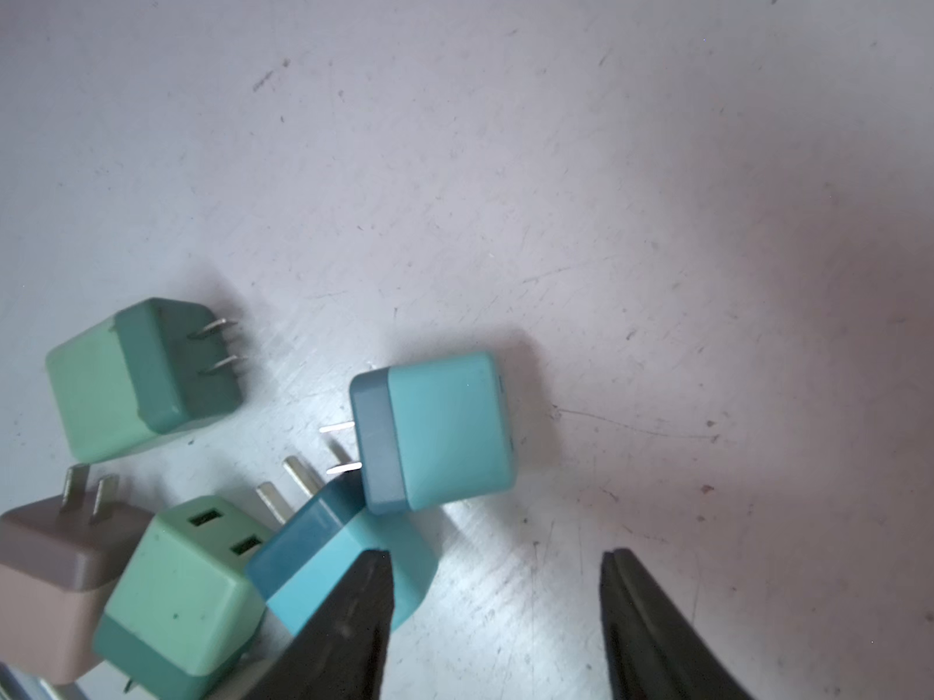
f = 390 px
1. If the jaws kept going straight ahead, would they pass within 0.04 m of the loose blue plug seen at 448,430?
Yes.
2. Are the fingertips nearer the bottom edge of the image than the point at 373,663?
No.
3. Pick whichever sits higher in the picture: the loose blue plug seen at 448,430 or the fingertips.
The loose blue plug seen at 448,430.
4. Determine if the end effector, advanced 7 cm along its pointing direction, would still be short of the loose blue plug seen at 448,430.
No.
